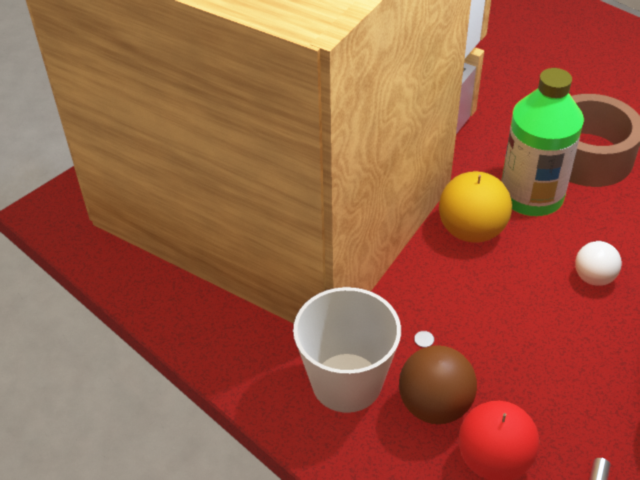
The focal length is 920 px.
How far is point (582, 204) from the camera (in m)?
0.981
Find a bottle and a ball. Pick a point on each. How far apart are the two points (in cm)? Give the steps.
Bottle: at (542, 145), depth ≈ 90.0 cm
Ball: at (598, 263), depth ≈ 87.5 cm
Gap across the image ≈ 12.4 cm
Depth gap = 90.0 - 87.5 = 2.5 cm
Distance = √(gap across the image² + depth gap²) = √(12.4² + 2.5²) = 12.6 cm
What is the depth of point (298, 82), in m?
0.658
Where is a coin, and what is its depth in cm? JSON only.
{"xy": [424, 339], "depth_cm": 86.2}
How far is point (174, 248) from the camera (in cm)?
91.3
